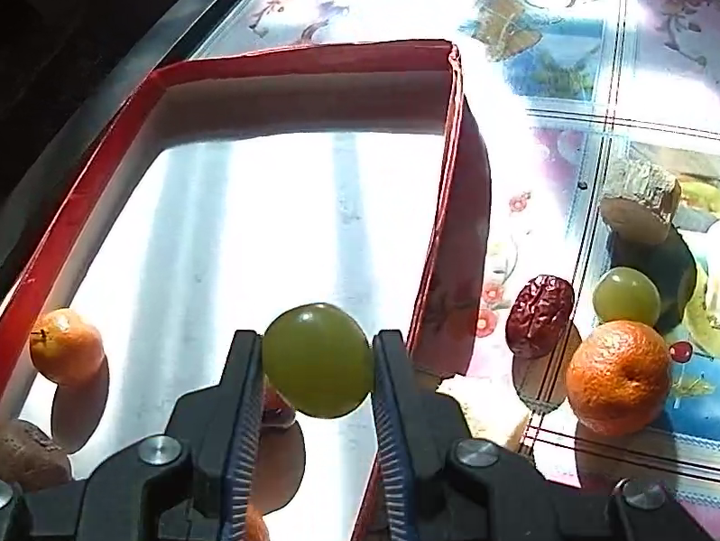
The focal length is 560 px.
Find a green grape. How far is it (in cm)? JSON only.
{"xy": [317, 349], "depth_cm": 11.3}
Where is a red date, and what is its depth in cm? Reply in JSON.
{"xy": [537, 324], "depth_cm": 17.4}
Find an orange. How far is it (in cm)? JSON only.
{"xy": [617, 377], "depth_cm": 14.0}
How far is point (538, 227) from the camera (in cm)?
21.6
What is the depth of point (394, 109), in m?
0.283
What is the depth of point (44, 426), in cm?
23.3
